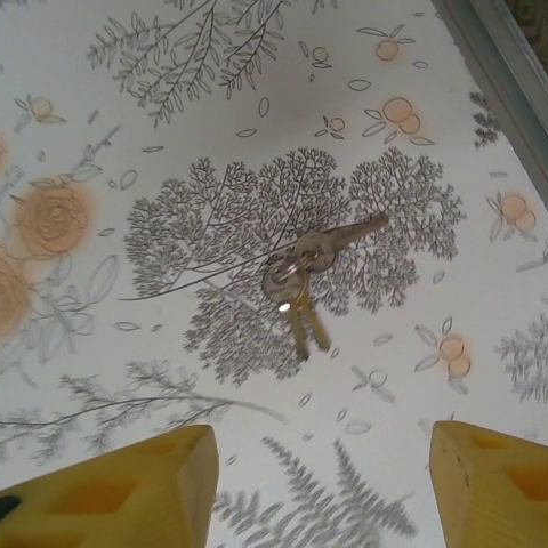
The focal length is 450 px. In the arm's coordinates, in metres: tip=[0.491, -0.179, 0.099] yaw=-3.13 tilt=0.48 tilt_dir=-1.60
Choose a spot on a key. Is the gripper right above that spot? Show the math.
Key: at (323, 246)
Where the gripper would land: (316, 372)
Offset right in the image ≈ 0.004 m
Offset up in the image ≈ 0.049 m
Image right, in the arm's axes = (cos(yaw), sin(yaw)) = (cos(-3.13), sin(-3.13)) = (-1.000, -0.012)
Image up, in the arm's axes = (-sin(yaw), cos(yaw)) = (0.012, -1.000)
Move = offset right × image right + offset up × image up = 0.004 × (-1.000, -0.012) + 0.049 × (0.012, -1.000) = (-0.003, -0.049) m
Target = tip + move = (0.491, -0.179) + (-0.003, -0.049) = (0.488, -0.228) m
Distance to move = √((-0.003)² + (-0.049)²) = 0.049 m
Lined up (within 0.02 m)? 0.049 ≥ 0.02, so no
